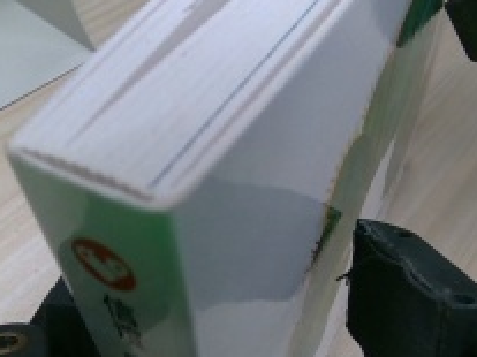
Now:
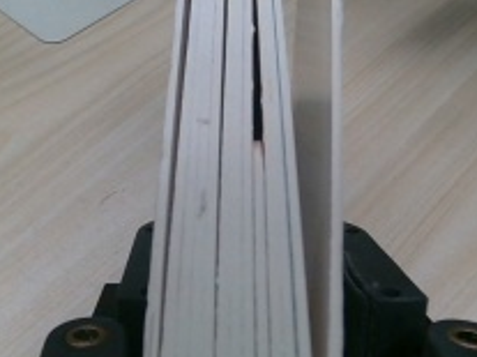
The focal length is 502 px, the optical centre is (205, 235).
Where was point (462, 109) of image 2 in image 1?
[434, 219]
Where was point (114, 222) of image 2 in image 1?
out of view
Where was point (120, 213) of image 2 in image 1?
out of view
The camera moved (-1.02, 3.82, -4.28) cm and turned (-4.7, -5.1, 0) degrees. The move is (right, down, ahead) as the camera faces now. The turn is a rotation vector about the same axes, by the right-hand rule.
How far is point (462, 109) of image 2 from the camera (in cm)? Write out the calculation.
In image 1: (434, 219)
Lens distortion: small
With the camera's turn undone = (434, 219) rotated by (4.7, 5.1, 0) degrees = (492, 176)
Shift in y = 176 - 109 = 67 px
Pixels from centre = 176 - 235 = -59 px
Depth = (focal length * move down - pixels from centre * move ahead) / shift = (502 * 3.82 - (-59) * (-4.28)) / 67 = (1917.64 - 252.52) / 67 = 1665.12 / 67 = 24.9 cm
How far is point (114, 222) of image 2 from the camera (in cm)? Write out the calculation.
In image 1: out of view, so can't triangulate
Depth: about 20.3 cm
